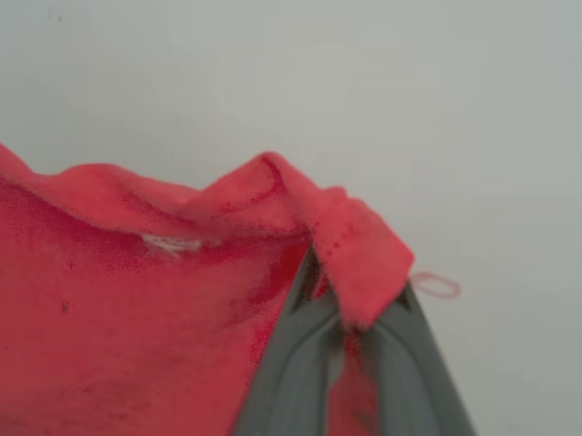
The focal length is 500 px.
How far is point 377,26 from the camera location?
1.109 ft

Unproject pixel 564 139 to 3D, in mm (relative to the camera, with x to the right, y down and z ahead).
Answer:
(185, -54, 313)

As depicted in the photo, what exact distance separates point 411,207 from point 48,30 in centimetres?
37.0

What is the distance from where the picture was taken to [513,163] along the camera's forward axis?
33.4 centimetres

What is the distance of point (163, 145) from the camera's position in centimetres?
46.5

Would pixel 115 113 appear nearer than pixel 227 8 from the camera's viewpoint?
No

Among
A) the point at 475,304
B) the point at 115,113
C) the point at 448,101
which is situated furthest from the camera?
the point at 115,113

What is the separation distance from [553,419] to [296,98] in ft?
1.175

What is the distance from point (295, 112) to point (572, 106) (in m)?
0.203

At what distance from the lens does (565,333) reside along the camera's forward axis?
372mm

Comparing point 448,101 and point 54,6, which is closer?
point 448,101

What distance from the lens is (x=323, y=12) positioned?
1.151 feet

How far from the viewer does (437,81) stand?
13.16 inches

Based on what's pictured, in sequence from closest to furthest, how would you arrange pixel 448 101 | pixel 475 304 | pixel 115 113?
pixel 448 101 → pixel 475 304 → pixel 115 113

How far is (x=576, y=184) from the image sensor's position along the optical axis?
1.054 feet

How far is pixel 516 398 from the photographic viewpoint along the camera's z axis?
0.421 m

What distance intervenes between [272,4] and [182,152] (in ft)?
0.526

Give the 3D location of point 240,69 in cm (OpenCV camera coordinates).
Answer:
(-4.0, -12.0, 40.0)

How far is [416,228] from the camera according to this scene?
0.390m

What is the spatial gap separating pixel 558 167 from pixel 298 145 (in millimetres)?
199

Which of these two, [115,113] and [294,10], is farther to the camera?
[115,113]

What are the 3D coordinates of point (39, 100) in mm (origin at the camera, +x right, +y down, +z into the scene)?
(-250, -118, 514)

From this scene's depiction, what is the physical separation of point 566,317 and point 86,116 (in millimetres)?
468
